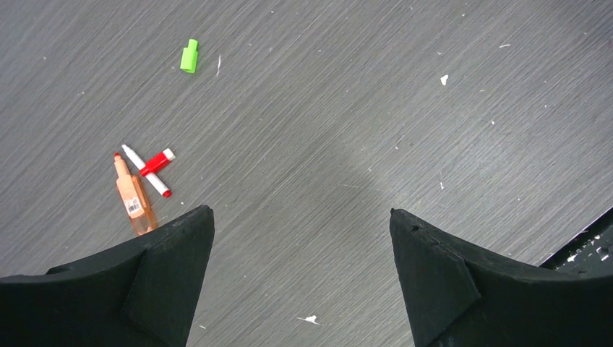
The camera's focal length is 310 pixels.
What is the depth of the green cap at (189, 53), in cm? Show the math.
Physical size ≈ 3.9 cm
Edges: (187, 72), (192, 38)
Size in pixels = √((192 − 187)² + (72 − 38)²) = 34 px
Depth = focal length × physical size ÷ size in pixels = 310 × 3.9 ÷ 34 = 35.6 cm
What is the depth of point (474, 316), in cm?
7.4
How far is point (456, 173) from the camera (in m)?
0.306
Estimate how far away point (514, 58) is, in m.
0.301
